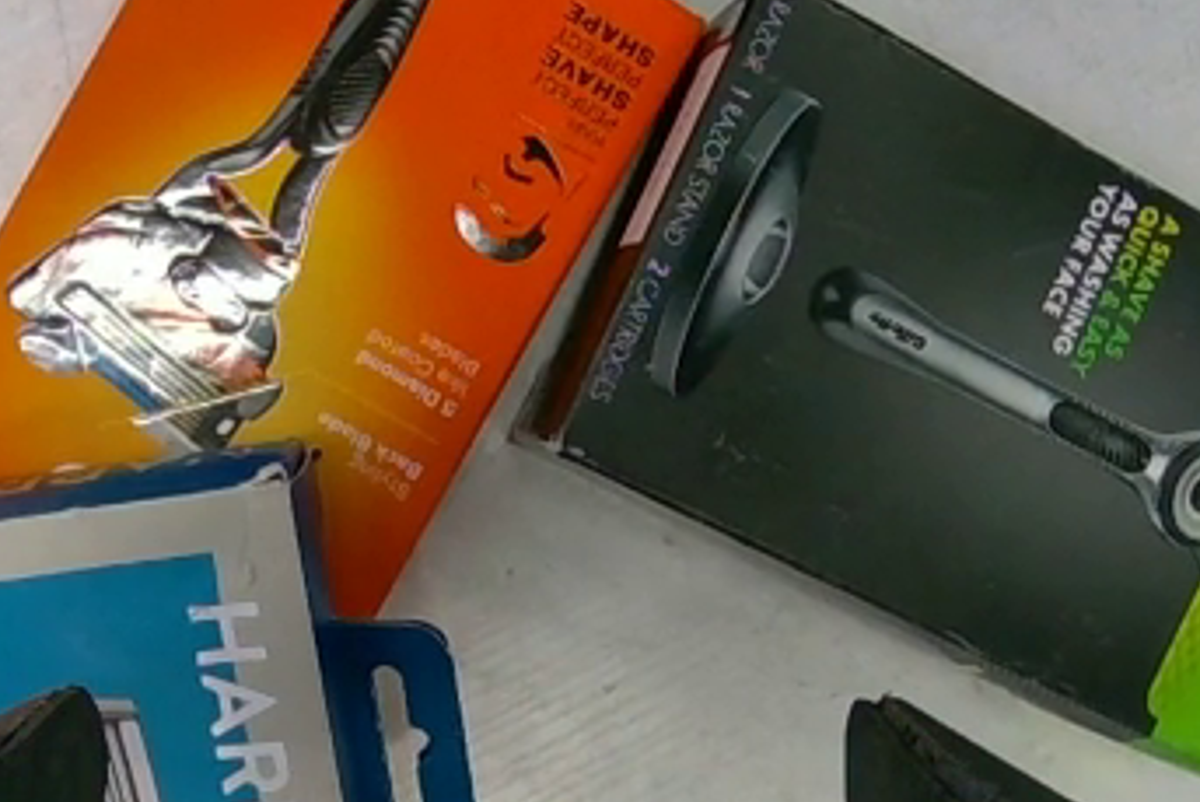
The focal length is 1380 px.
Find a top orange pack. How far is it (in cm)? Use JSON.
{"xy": [348, 134], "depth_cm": 26.6}
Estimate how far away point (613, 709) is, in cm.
31.3
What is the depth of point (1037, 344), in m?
0.26
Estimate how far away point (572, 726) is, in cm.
31.2
